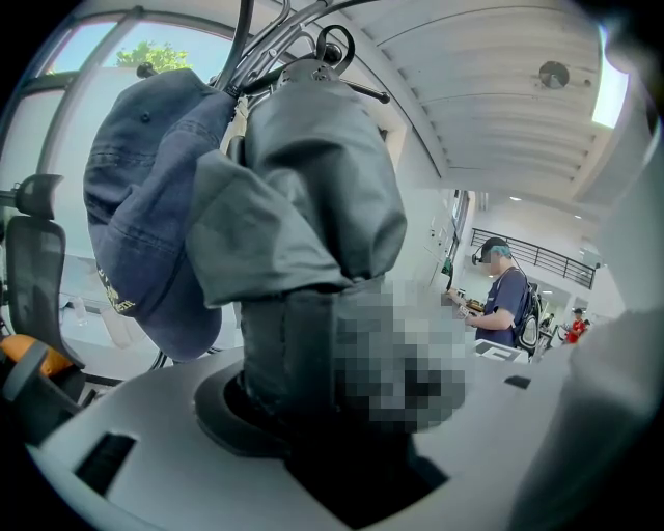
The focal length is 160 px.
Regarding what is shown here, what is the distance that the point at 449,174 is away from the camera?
1847 millimetres

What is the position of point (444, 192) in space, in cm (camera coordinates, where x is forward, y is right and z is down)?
(217.3, 191.5, -123.4)

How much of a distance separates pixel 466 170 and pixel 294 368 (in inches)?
115.01

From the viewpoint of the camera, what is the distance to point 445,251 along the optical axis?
1477 mm

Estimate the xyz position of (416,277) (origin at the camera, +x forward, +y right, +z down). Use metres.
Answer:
(1.110, 0.651, 0.095)

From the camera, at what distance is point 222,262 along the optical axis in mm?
76

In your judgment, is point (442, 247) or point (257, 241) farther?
point (442, 247)

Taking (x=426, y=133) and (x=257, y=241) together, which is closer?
(x=257, y=241)

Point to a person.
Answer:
(507, 295)

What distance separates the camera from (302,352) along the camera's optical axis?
0.072 metres

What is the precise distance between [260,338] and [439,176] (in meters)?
2.788

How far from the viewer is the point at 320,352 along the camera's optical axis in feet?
0.232

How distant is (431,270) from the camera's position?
4.286ft

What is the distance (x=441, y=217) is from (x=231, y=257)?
152.3cm

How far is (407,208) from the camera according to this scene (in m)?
1.144

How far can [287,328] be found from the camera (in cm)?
7.4

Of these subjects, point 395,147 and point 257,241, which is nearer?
point 257,241

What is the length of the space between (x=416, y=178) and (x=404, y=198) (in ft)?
2.023
